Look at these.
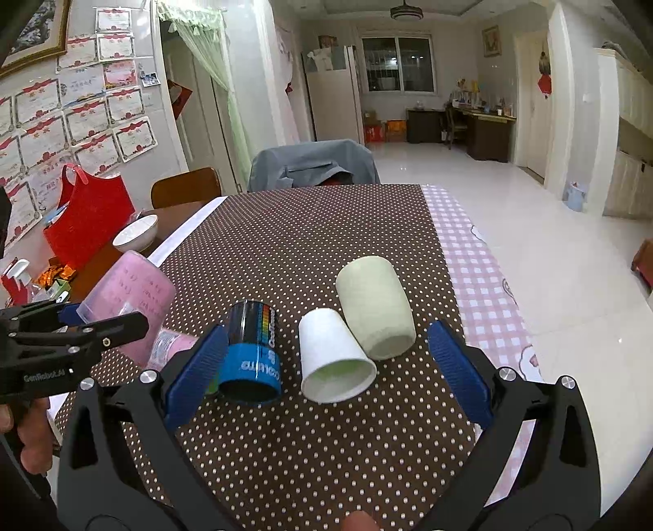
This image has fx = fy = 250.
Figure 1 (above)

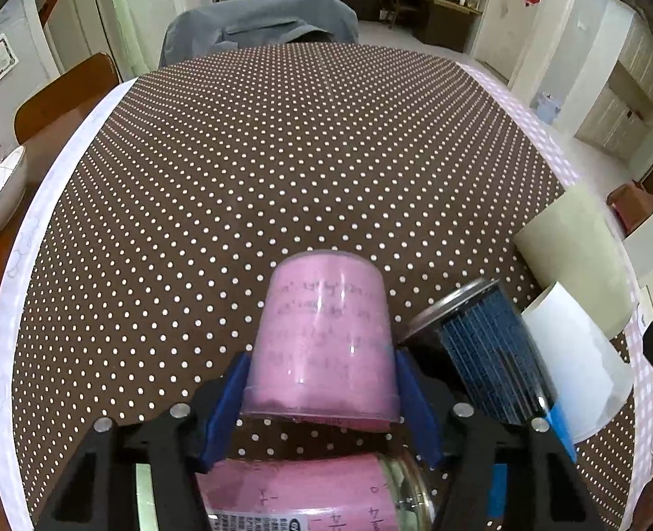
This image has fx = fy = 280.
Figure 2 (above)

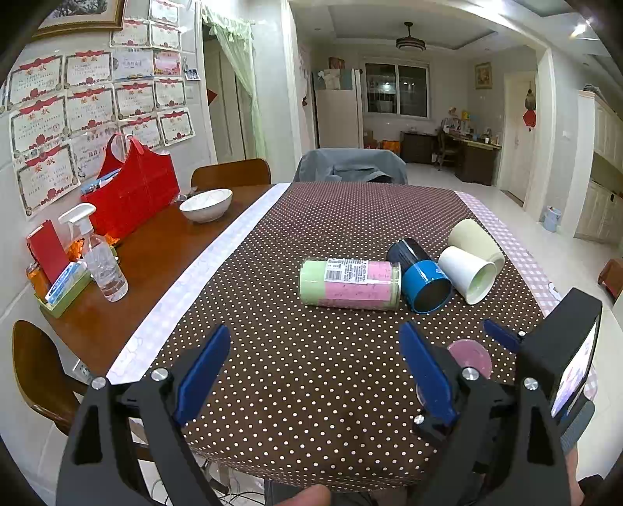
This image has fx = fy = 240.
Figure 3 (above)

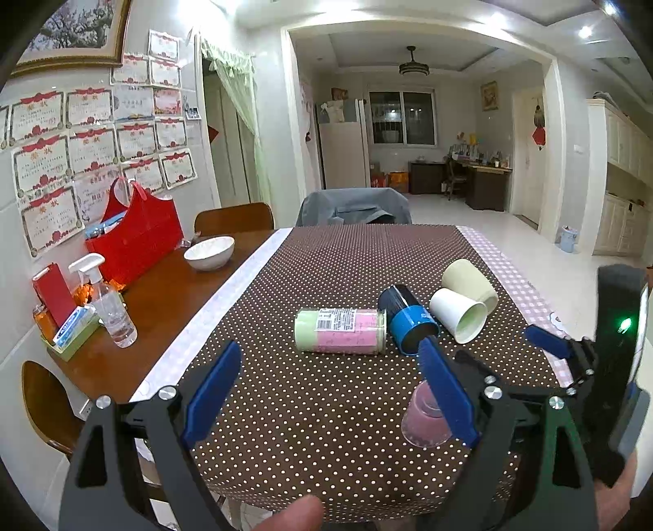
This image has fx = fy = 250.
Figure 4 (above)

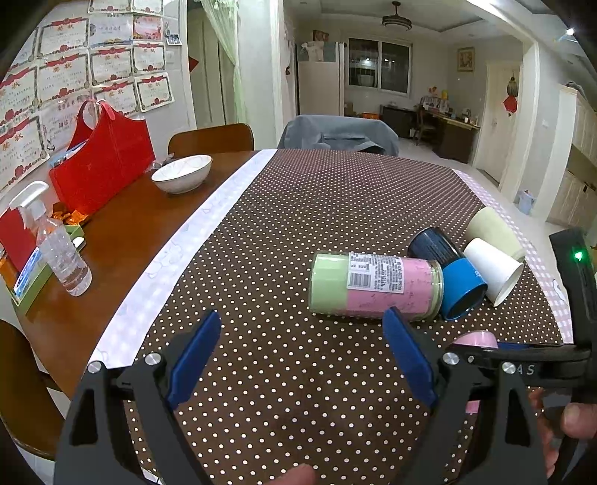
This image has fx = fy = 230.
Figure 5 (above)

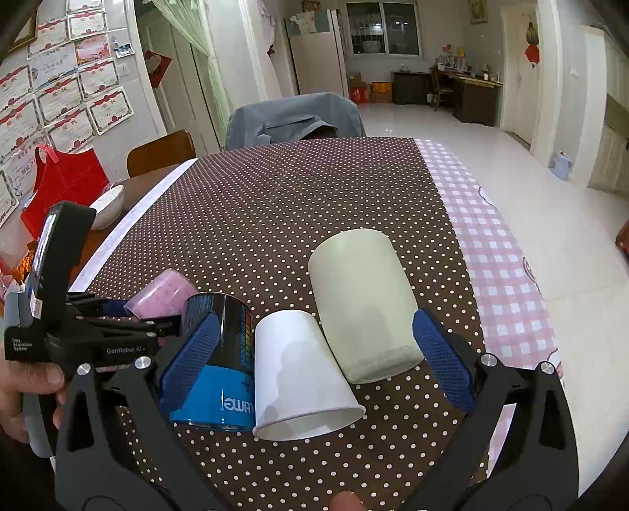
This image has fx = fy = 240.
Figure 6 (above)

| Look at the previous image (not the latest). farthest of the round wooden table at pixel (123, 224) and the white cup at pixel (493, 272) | The round wooden table. |
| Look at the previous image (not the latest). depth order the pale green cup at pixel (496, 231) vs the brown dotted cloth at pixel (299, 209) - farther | The brown dotted cloth. |
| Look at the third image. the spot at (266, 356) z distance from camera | 1 foot. |
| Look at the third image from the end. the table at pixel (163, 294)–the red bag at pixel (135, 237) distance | 1 foot. |
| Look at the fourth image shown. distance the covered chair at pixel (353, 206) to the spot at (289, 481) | 3 feet. |
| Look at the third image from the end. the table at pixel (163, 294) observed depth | 2 feet. |
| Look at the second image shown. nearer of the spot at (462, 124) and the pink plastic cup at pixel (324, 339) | The pink plastic cup at pixel (324, 339). |
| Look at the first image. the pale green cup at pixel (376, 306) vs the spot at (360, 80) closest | The pale green cup at pixel (376, 306). |
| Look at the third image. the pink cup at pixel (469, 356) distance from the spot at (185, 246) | 2 feet. |
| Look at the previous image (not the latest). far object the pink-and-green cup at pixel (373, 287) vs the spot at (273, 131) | The spot at (273, 131). |
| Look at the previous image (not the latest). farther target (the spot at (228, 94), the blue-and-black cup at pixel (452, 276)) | The spot at (228, 94). |
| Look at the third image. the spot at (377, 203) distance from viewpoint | 2 feet. |
